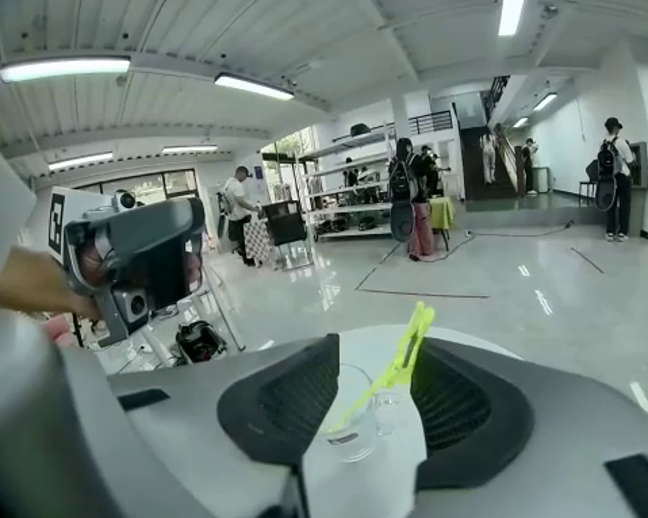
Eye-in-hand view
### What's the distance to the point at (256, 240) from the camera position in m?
Approximately 3.27 m.

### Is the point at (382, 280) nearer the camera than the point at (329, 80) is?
Yep.

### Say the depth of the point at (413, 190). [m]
Approximately 1.99 m.

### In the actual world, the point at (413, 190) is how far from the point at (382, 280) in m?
Approximately 1.09 m.

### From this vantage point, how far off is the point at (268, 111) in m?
Approximately 3.53 m.

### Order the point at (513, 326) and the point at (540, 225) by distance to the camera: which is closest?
The point at (513, 326).

